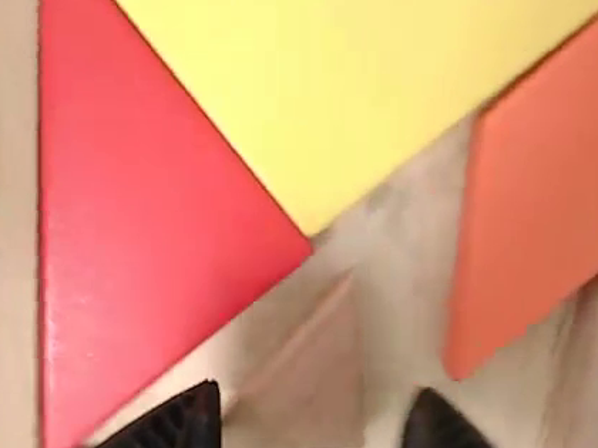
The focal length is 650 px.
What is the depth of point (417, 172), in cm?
11.9
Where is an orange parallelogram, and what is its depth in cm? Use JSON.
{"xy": [540, 201], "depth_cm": 11.3}
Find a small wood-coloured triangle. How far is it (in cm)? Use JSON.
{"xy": [305, 387], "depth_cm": 12.9}
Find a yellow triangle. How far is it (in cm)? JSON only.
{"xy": [366, 61], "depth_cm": 11.0}
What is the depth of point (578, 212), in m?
0.113
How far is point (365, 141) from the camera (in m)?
0.114
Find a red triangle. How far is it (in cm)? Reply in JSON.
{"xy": [140, 245], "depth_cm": 12.3}
